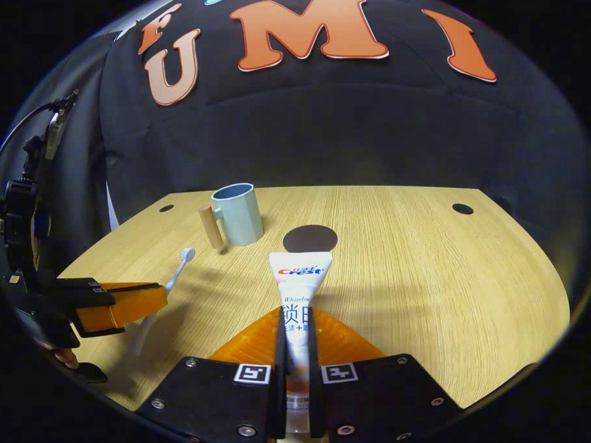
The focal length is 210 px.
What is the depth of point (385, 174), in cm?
48.2
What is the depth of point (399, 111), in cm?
35.6
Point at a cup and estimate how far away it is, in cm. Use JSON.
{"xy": [237, 214], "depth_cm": 31.4}
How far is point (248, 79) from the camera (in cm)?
39.2
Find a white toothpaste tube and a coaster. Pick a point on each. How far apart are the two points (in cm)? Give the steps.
White toothpaste tube: pixel (299, 283), depth ~ 14.8 cm
Coaster: pixel (309, 238), depth ~ 34.1 cm
Gap across the image ~ 3.0 cm
Depth gap = 34.1 - 14.8 = 19.3 cm
Straight-line distance = sqrt(gap across the image**2 + depth gap**2) = sqrt(3.0**2 + 19.3**2) = 19.5 cm
